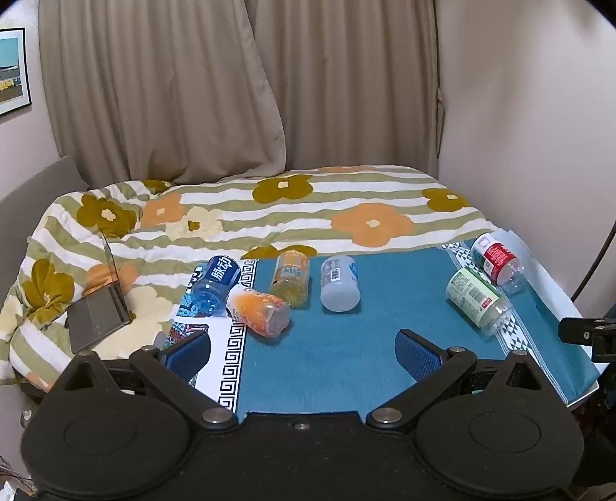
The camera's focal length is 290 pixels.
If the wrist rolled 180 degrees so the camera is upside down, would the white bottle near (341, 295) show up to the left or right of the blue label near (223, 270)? left
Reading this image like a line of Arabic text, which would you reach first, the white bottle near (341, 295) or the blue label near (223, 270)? the white bottle
